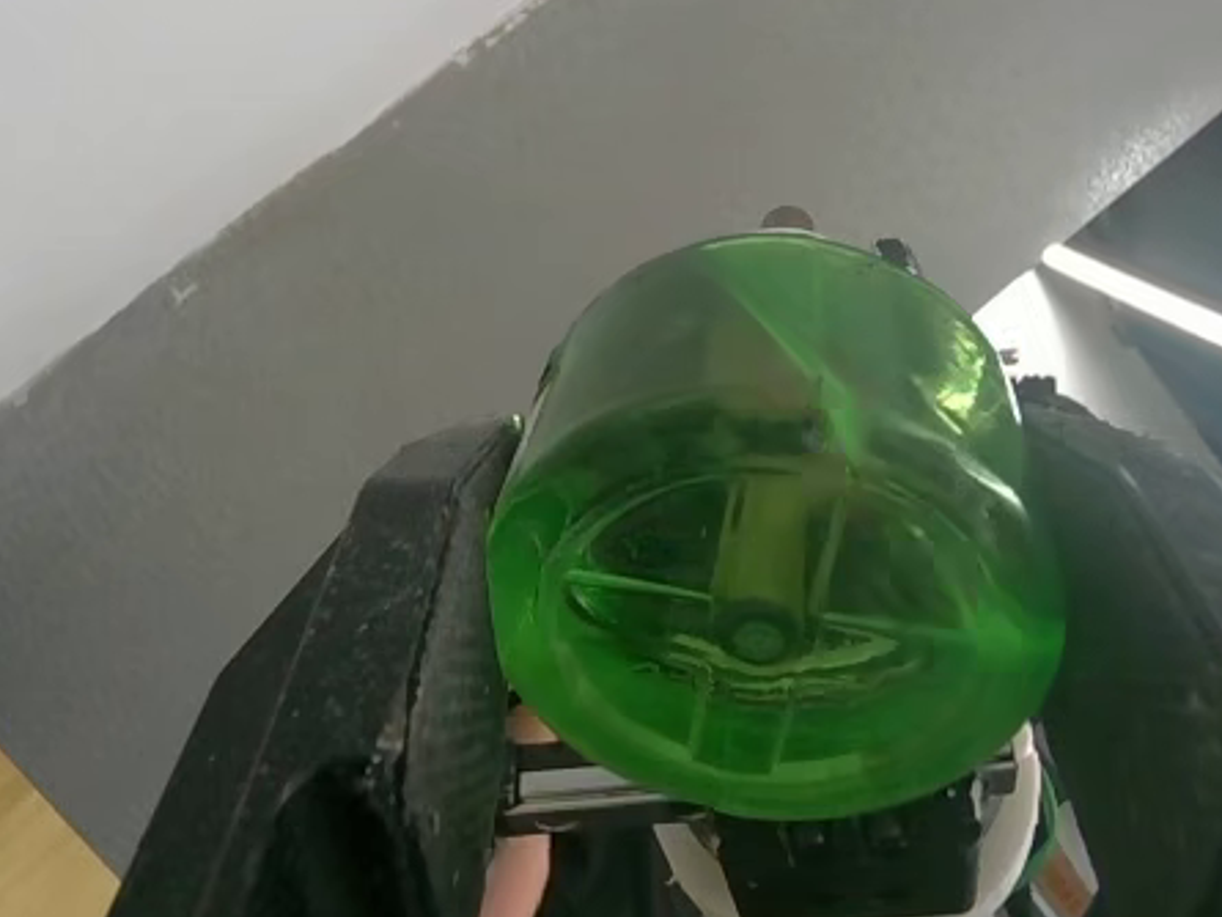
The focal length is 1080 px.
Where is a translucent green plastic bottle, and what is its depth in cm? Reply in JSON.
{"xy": [775, 599], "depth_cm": 7.6}
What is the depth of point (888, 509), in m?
0.072
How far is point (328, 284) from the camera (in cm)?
64.9
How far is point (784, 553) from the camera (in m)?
0.074
